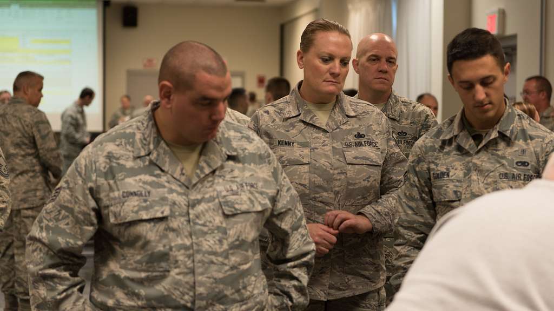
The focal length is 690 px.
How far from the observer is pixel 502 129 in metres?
2.11

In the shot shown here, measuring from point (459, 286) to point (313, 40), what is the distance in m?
1.96

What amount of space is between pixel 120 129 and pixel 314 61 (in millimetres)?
1049

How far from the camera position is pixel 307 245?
6.61 ft

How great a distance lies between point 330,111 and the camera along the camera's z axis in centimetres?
275

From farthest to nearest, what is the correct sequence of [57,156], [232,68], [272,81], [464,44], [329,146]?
[232,68] > [272,81] > [57,156] > [329,146] > [464,44]

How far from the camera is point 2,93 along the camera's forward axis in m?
9.67

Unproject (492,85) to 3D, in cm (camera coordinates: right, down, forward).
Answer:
(64, -21, 206)

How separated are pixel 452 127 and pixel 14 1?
1163 centimetres

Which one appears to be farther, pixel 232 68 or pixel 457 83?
pixel 232 68

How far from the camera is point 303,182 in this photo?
2.62 meters

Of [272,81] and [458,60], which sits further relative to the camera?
[272,81]

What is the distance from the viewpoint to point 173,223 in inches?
69.7

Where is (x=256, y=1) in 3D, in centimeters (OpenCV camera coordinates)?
(-38, -292, 1312)

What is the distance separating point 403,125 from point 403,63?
19.9 ft

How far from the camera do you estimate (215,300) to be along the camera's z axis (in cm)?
177

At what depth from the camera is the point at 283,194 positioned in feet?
6.47

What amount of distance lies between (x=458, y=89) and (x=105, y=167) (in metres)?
1.08

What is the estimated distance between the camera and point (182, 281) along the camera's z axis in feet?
5.75

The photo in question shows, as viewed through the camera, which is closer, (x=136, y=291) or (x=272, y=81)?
(x=136, y=291)

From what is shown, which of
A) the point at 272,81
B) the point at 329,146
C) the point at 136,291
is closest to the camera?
the point at 136,291

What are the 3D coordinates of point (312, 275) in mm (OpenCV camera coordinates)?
(135, 452, 2607)

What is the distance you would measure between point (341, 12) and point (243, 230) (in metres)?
9.74
